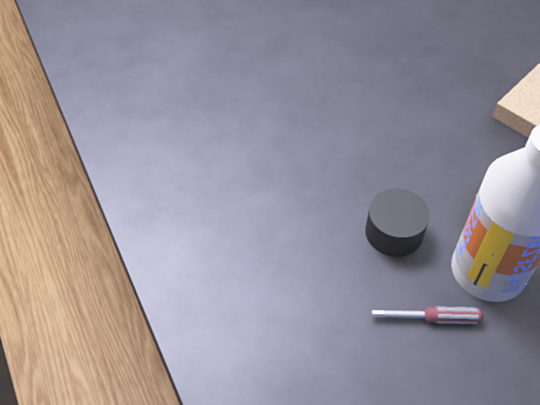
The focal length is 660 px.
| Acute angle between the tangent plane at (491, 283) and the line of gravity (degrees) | 0 degrees |
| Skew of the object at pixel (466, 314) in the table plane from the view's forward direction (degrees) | 88 degrees |
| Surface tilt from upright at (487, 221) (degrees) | 0 degrees |
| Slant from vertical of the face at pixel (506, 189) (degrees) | 30 degrees |
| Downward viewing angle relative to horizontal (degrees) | 54 degrees |
